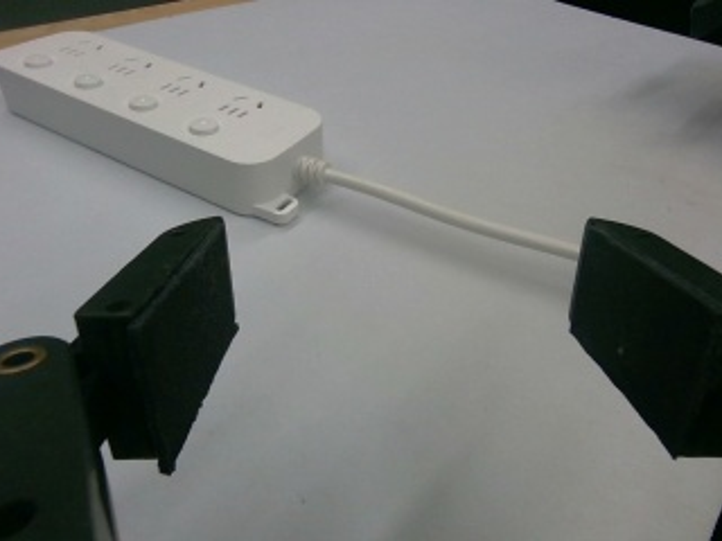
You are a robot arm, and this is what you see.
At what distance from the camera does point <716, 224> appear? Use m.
0.273 meters.
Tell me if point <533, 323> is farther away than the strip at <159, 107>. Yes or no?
No.
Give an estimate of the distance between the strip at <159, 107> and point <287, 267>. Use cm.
11.8 centimeters.
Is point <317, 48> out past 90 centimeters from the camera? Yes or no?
No.
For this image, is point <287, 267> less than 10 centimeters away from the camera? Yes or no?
No.
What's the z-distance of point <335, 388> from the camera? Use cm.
18.3 centimeters.
